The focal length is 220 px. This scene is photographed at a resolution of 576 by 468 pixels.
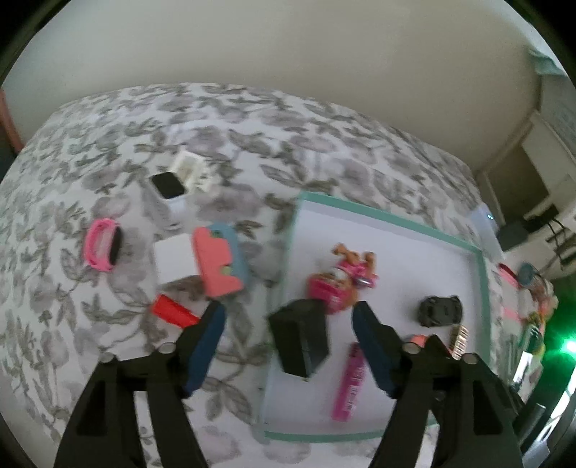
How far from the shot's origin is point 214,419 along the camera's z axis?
0.148m

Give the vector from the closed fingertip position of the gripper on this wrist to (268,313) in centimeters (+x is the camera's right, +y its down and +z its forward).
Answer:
(-1.7, 2.7, 6.9)

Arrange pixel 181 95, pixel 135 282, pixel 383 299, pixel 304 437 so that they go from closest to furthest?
pixel 304 437 → pixel 135 282 → pixel 383 299 → pixel 181 95

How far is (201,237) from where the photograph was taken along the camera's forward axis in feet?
0.648

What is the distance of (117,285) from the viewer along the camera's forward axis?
0.181 metres

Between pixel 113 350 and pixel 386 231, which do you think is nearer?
pixel 113 350

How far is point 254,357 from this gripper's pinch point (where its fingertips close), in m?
0.087

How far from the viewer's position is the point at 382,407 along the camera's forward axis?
169 mm

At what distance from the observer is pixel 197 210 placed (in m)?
0.231

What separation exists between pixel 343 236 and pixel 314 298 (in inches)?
3.65

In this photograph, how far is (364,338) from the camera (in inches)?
3.61

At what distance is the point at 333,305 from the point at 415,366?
0.371 ft

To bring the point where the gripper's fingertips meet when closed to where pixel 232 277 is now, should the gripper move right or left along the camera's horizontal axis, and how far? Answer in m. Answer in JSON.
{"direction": "left", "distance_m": 0.047}

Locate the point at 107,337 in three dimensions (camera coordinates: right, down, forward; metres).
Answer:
(-0.185, 0.092, 0.157)

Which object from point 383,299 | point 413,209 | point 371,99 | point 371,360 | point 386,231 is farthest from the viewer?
point 371,99

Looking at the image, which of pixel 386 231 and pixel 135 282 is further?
pixel 386 231

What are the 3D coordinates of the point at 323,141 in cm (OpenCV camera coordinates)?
(5.6, -16.2, 30.8)

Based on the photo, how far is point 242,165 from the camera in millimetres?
261

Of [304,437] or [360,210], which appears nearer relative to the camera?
[304,437]

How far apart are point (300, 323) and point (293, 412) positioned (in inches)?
3.97

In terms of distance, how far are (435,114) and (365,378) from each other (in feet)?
1.776

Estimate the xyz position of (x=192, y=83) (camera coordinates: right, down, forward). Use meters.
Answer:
(-0.207, -0.357, 0.350)

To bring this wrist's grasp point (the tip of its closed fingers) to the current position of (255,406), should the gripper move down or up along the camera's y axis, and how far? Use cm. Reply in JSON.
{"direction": "down", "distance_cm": 10.9}

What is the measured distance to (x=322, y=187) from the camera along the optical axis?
26.8 cm

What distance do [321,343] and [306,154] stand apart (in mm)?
236

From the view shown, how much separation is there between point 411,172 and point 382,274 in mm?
209

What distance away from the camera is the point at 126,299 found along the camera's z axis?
0.178m
